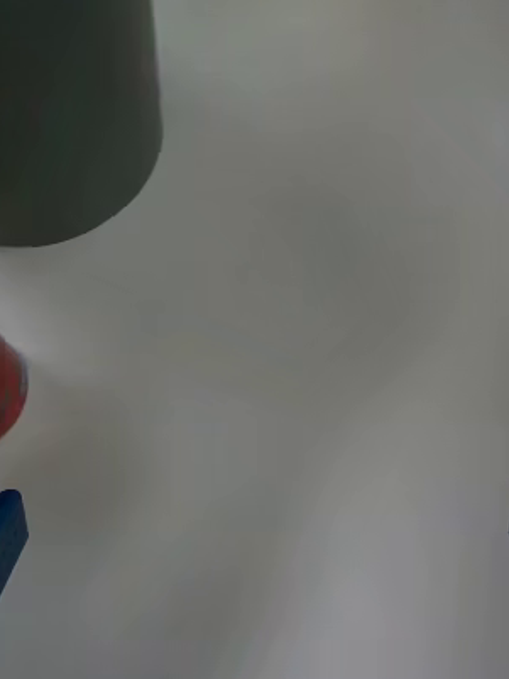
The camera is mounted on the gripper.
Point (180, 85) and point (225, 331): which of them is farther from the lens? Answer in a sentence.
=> Comparing how far point (180, 85) and point (225, 331) are from the camera, the farther is point (180, 85).
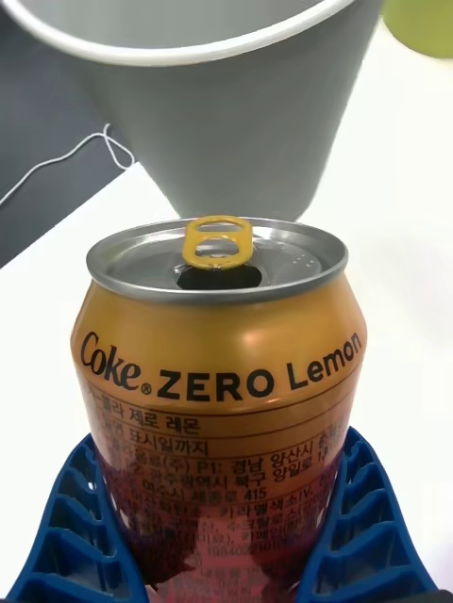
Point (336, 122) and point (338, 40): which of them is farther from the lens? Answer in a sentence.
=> Comparing how far point (336, 122) and point (338, 40) are from the camera, the farther is point (336, 122).
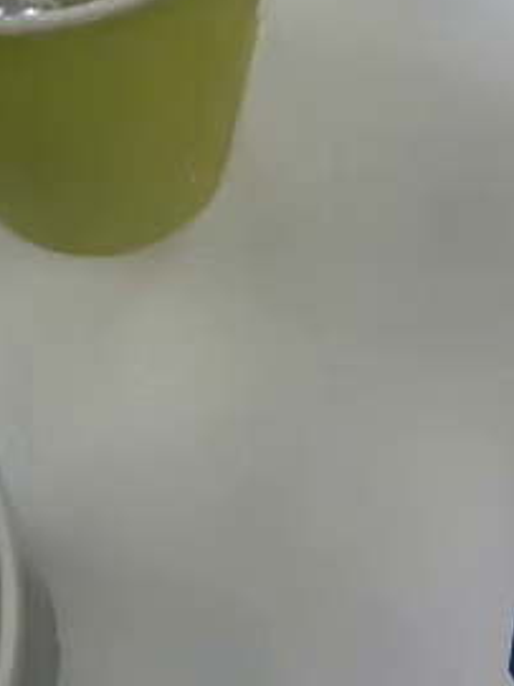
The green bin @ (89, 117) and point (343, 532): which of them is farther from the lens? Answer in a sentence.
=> Comparing how far the green bin @ (89, 117) and point (343, 532) are from the camera, the farther is point (343, 532).
